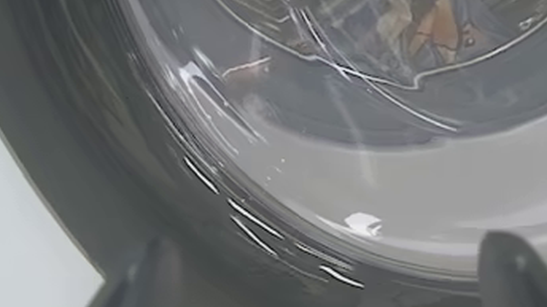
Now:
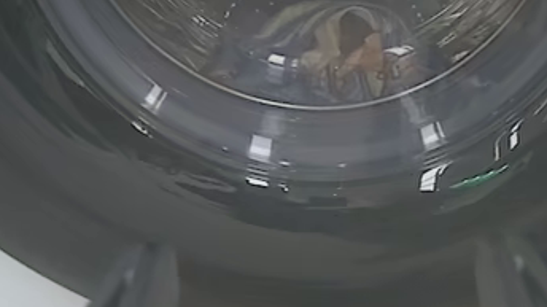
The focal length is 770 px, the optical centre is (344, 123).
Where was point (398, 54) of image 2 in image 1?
[468, 22]
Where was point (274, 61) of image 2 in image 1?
[349, 30]
